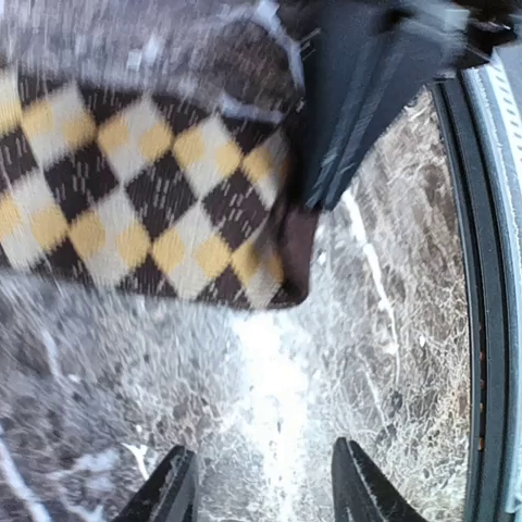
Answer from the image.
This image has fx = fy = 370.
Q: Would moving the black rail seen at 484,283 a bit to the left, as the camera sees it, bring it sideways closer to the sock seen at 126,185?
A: yes
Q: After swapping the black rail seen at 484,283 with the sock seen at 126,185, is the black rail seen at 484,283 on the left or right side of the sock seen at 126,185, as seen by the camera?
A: left
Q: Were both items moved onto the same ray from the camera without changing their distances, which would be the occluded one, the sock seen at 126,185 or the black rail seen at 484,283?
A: the black rail
